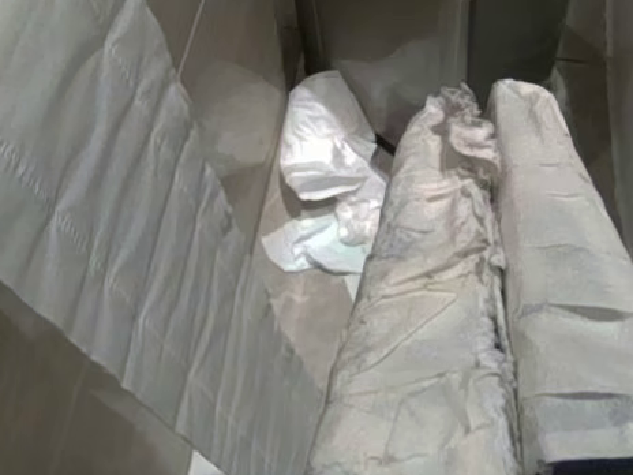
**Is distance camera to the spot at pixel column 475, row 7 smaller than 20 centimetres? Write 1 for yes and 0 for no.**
0

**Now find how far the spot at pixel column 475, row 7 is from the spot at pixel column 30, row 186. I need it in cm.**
46.2 centimetres.

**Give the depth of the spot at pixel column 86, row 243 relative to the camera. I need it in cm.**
25.7 centimetres.

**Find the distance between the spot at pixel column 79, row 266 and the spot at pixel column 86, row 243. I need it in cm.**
0.7 centimetres.

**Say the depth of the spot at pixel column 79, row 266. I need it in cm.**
25.5 centimetres.

